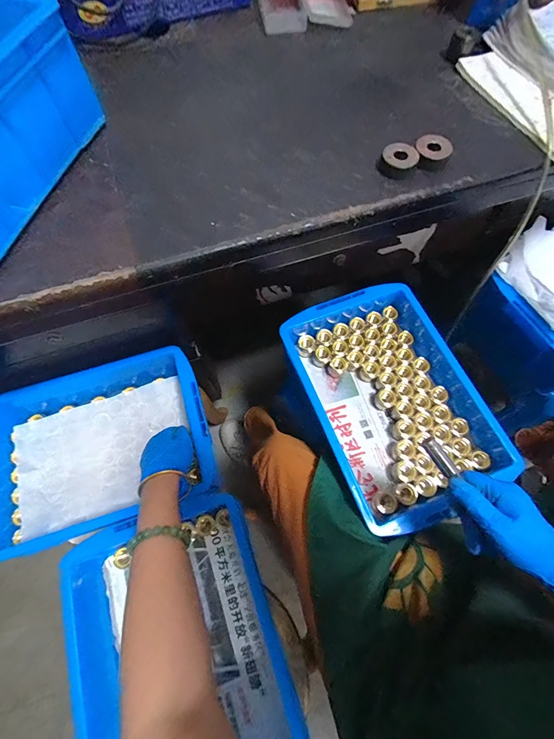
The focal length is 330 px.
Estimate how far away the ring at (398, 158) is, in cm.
37.4
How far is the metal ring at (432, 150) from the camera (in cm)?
37.5
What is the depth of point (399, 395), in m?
0.50
